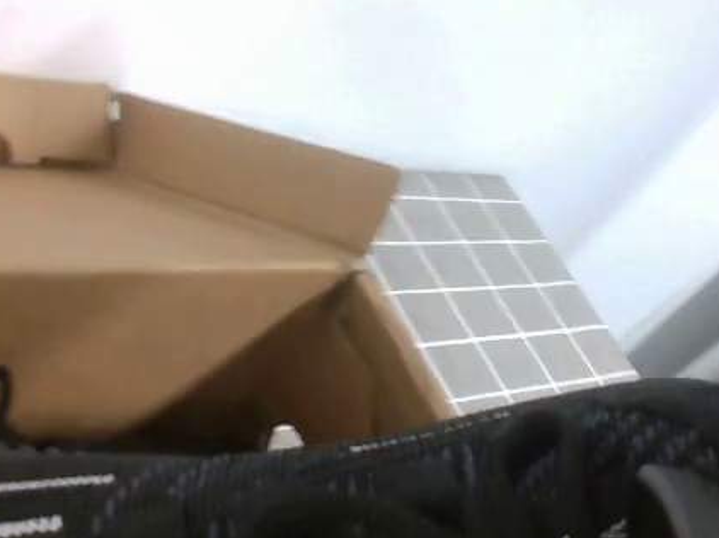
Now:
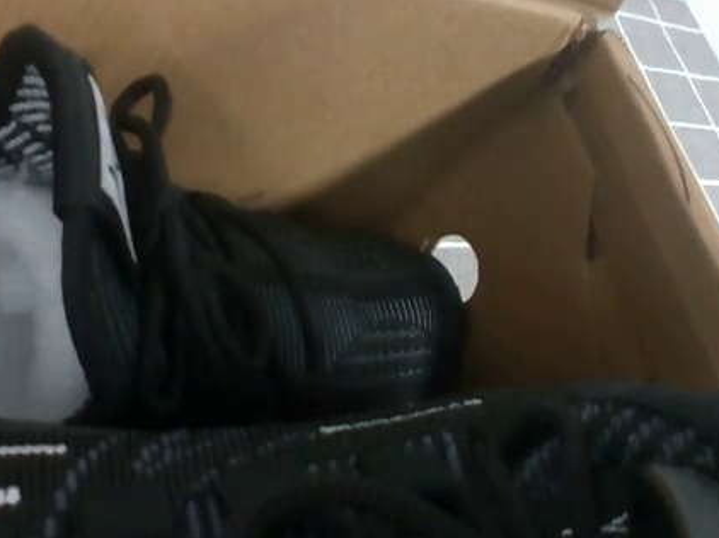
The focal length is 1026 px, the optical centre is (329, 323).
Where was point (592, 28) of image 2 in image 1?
[349, 270]
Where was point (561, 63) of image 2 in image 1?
[334, 295]
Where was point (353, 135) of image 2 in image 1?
[180, 367]
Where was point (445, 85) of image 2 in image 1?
[245, 324]
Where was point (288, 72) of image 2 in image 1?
[113, 337]
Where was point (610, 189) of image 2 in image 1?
[379, 388]
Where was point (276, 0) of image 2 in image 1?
[91, 297]
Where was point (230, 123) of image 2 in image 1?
[75, 376]
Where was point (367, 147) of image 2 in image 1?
[194, 372]
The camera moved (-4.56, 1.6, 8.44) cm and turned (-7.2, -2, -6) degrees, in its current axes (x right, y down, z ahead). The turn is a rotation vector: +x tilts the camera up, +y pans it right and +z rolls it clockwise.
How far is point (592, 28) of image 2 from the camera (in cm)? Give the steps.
Same point in image 1: (349, 270)
Lens distortion: small
With the camera's turn undone = (349, 270) rotated by (7.2, 2, 6) degrees = (398, 144)
Disparity in x = 398 - 592 = -194 px
Pixels from centre = 398 - 329 = 69 px
Depth = (focal length * move right - pixels from centre * move ahead) / disparity = (1026 * (-4.56) - 69 * 8.44) / (-194) = (-4678.56 - 582.36) / (-194) = -5260.92 / (-194) = 27.1 cm
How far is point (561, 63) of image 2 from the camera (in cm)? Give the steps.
Same point in image 1: (334, 295)
Lens distortion: small
With the camera's turn undone = (334, 295) rotated by (7.2, 2, 6) degrees = (380, 168)
Disparity in x = 380 - 561 = -181 px
Pixels from centre = 380 - 329 = 51 px
Depth = (focal length * move right - pixels from centre * move ahead) / disparity = (1026 * (-4.56) - 51 * 8.44) / (-181) = (-4678.56 - 430.44) / (-181) = -5109 / (-181) = 28.2 cm
